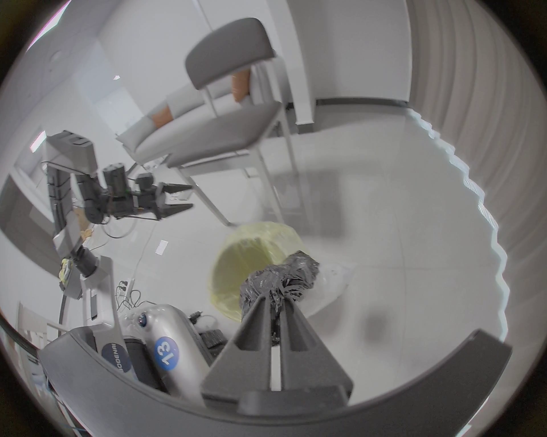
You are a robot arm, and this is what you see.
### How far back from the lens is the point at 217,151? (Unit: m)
0.353

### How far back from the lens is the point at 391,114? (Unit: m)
1.032

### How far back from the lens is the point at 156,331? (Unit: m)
0.294

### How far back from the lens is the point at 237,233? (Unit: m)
0.419

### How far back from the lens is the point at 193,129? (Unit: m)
1.211

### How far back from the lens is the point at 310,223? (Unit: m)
0.652

